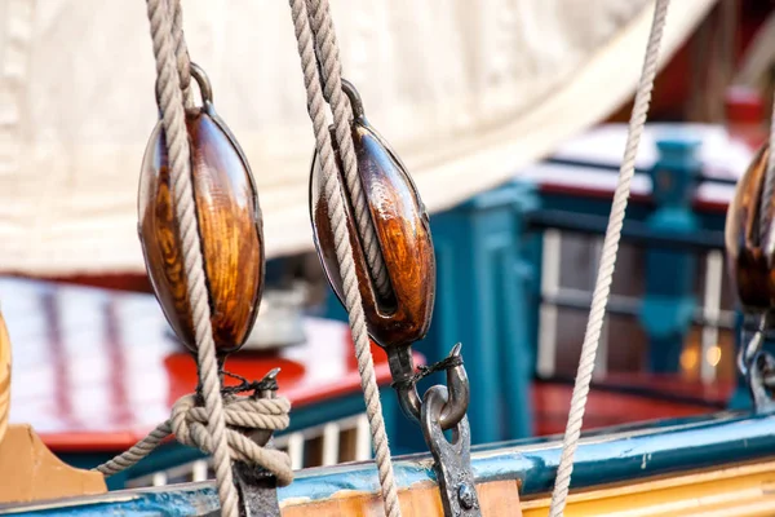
Distance of the metal hook at (411, 387) from the lens?
[1] 0.82 m [2] 1.52 m
[2]
Find the difference in distance from the camera, the spot at (765, 416) versus the spot at (344, 146).
[1] 0.38 m [2] 0.60 m
[1]
Tell me if the wooden pulley block at (216, 228) is nearer to the camera than 0.57 m.
[1] No [2] Yes
[1]
Let me check the distance from the metal hook at (411, 387) to the wooden pulley block at (216, 228).
[1] 0.42 m [2] 0.25 m [3] 0.68 m [4] 0.15 m
[2]
what depth is the spot at (238, 210) at
[1] 1.40 m [2] 2.66 m
[1]
